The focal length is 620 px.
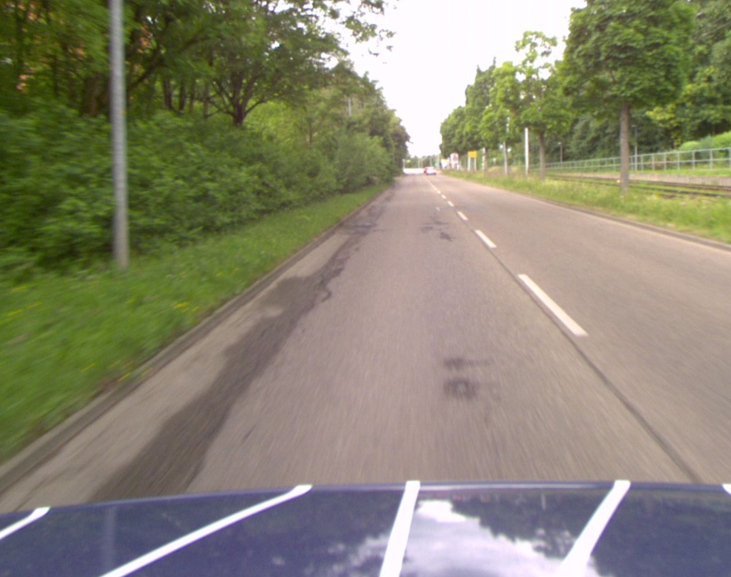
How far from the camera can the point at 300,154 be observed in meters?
20.7

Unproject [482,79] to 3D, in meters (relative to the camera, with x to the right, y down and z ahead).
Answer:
(10.74, -18.83, 53.28)

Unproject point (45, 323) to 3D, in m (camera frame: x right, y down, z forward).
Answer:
(-2.87, 0.27, 6.01)

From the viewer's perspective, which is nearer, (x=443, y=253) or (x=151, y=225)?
(x=151, y=225)

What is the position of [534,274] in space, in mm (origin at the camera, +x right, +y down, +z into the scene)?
(2575, -221, 9279)

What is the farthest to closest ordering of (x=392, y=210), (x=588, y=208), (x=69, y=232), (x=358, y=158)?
(x=358, y=158)
(x=392, y=210)
(x=588, y=208)
(x=69, y=232)

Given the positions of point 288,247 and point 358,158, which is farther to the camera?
point 358,158

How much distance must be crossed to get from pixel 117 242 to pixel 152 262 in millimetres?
559

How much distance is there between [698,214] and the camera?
1229 centimetres

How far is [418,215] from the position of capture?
20.5 meters

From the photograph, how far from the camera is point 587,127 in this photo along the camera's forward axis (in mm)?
62881

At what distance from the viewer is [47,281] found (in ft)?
26.5

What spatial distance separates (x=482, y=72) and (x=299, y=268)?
48.9 metres

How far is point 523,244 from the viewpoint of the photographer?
1259cm

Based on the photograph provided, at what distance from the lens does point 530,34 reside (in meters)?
28.5

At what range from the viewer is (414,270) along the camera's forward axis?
9966mm

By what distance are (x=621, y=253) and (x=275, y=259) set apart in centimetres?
606

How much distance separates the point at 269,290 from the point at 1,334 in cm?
372

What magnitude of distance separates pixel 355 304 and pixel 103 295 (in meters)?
2.85

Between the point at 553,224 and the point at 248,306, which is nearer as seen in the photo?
the point at 248,306

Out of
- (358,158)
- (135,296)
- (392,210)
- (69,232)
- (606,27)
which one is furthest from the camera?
(358,158)

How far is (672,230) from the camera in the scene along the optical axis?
1239 cm

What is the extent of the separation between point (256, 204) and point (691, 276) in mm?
9433
